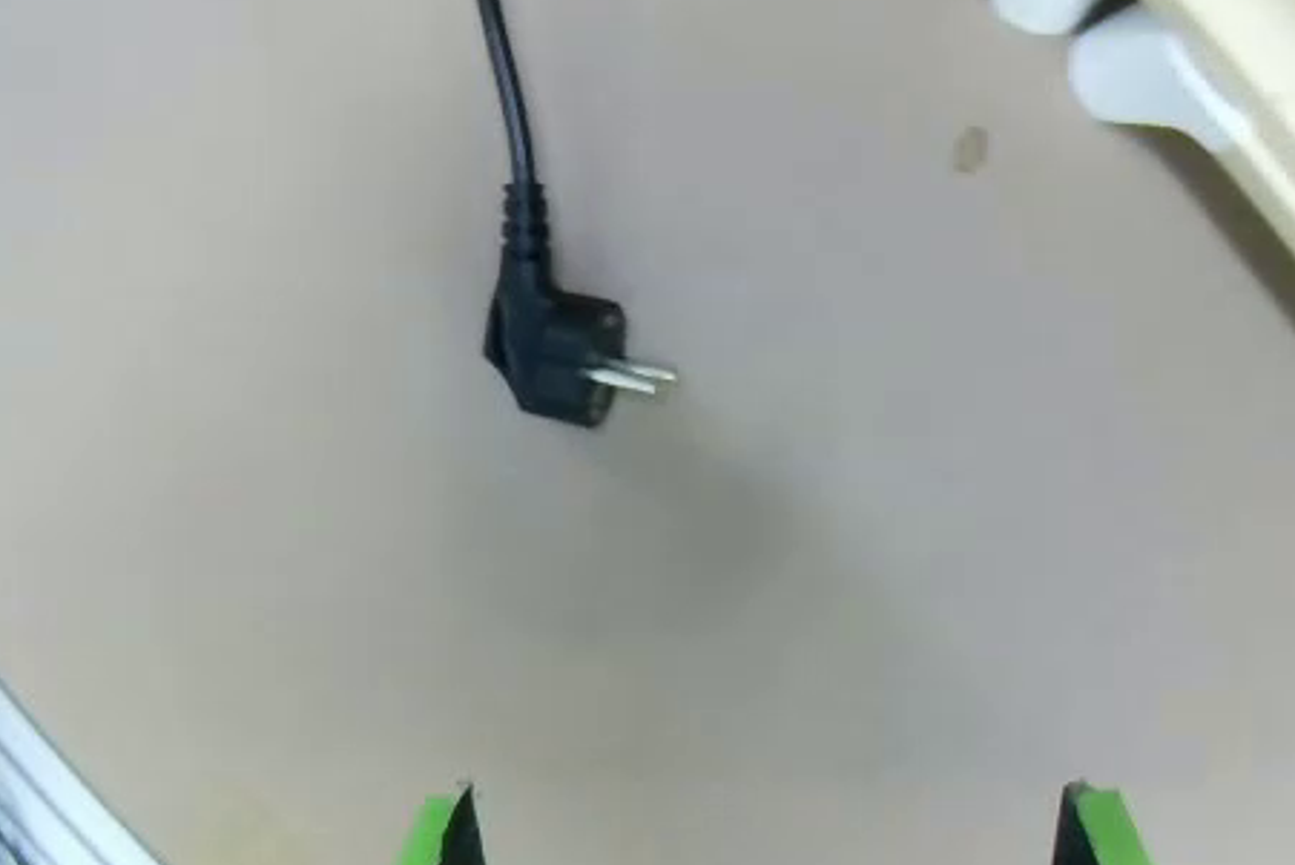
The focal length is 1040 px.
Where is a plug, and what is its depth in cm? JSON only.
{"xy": [561, 360], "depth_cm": 27.6}
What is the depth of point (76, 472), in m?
0.293
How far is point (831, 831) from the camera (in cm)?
32.6
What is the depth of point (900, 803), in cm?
32.6
